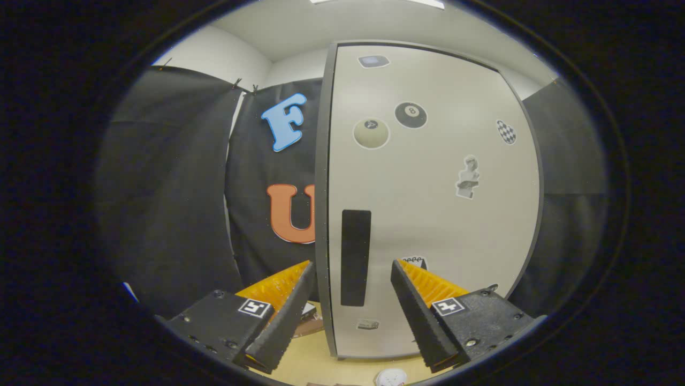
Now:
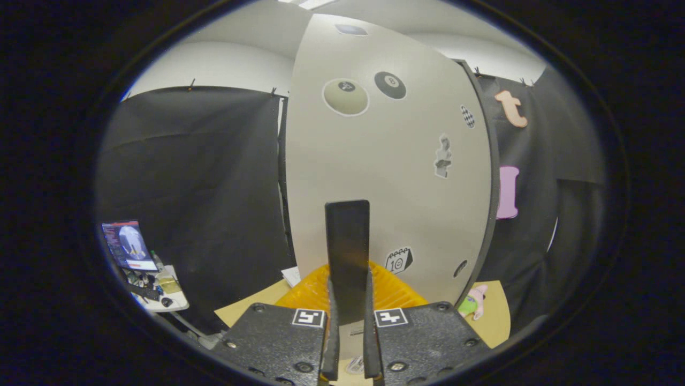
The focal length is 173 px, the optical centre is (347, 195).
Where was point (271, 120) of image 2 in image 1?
[225, 116]
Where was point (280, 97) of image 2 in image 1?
[242, 91]
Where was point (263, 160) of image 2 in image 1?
[214, 163]
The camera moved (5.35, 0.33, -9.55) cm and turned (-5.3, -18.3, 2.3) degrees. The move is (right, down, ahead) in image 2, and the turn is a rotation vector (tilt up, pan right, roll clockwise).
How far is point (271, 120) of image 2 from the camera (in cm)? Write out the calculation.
Same point in image 1: (225, 116)
Lens distortion: too large to triangulate
Depth by eye ~ 106.6 cm
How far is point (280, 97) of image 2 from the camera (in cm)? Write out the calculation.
Same point in image 1: (242, 91)
Lens distortion: too large to triangulate
Depth by eye ~ 108.5 cm
